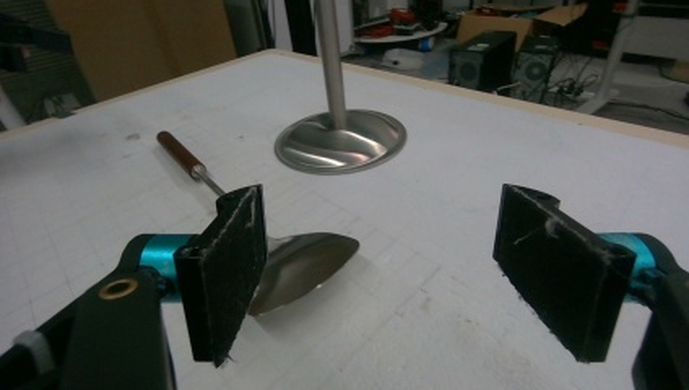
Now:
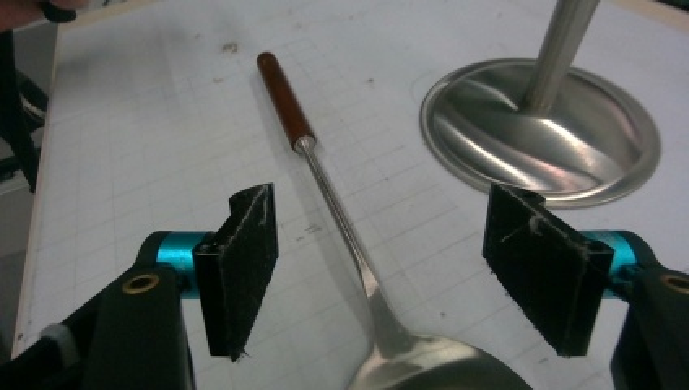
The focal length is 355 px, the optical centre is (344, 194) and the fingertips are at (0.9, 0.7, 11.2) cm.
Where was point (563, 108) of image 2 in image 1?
[352, 123]
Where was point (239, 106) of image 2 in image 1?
[146, 167]
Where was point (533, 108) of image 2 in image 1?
[335, 126]
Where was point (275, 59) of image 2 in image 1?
[170, 135]
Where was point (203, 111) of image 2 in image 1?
[118, 174]
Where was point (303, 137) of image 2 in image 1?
[196, 166]
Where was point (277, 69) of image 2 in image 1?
[173, 139]
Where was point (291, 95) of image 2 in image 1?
[186, 150]
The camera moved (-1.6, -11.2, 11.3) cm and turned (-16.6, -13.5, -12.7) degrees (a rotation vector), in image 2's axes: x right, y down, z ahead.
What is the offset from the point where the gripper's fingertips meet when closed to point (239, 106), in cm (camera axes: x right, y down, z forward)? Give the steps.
Same point in image 1: (146, 167)
Lens distortion: small
With the camera's turn undone = (146, 167) rotated by (16.6, 13.5, 12.7) degrees = (255, 32)
Parallax in y = 32 - 106 = -74 px
Pixels from centre = 32 - 194 = -162 px
Depth = (focal length * move down - pixels from centre * move ahead) / parallax = (355 * (-11.2) - (-162) * 11.3) / (-74) = (-3976 - (-1830.6)) / (-74) = -2145.4 / (-74) = 29.0 cm
Right of the camera = (x - centre x) * depth / focal length = (239 - 344) * 29.0 / 355 = -8.6 cm
Down from the camera = (y - centre y) * depth / focal length = (106 - 194) * 29.0 / 355 = -7.2 cm
Offset = (right, down, depth) - fingertips = (-8.6, -7.2, 29.0) - (0.9, 0.7, 11.2) = (-9.5, -7.9, 17.8) cm
Between the fingers? no
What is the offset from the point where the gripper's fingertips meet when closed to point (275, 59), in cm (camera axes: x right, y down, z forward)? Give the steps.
Same point in image 1: (170, 135)
Lens distortion: small
With the camera's turn undone = (170, 135) rotated by (16.6, 13.5, 12.7) degrees = (280, 1)
Parallax in y = 1 - 59 = -58 px
Pixels from centre = 1 - 194 = -193 px
Depth = (focal length * move down - pixels from centre * move ahead) / parallax = (355 * (-11.2) - (-193) * 11.3) / (-58) = (-3976 - (-2180.9)) / (-58) = -1795.1 / (-58) = 30.9 cm
Right of the camera = (x - centre x) * depth / focal length = (275 - 344) * 30.9 / 355 = -6.0 cm
Down from the camera = (y - centre y) * depth / focal length = (59 - 194) * 30.9 / 355 = -11.8 cm
Offset = (right, down, depth) - fingertips = (-6.0, -11.8, 30.9) - (0.9, 0.7, 11.2) = (-6.9, -12.5, 19.7) cm
Between the fingers? no
